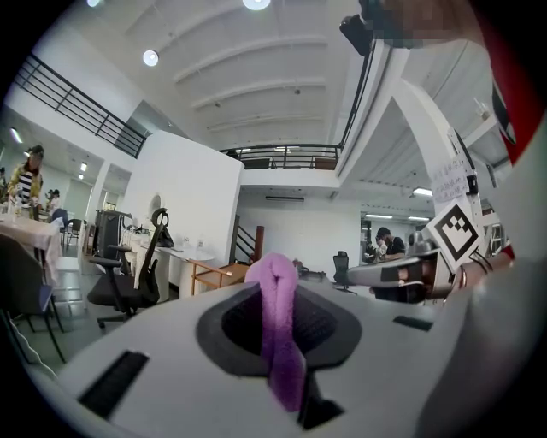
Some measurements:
Check whether the distance from the camera to the spot at pixel column 297, row 162 exceeds 1 m. Write 1 for yes and 0 for no.
1
Camera distance of the spot at pixel column 385, row 207 (m)? A rough figure will do. Just the number.
3.9
what is distance between the spot at pixel column 332, row 197 and the spot at pixel column 186, row 118
In m, please. A rough figure will do. Just the number.
6.2
how far away is the spot at pixel column 186, row 199 from the camera in this shot
In m, please. A rough figure will do. Just the number.
1.7
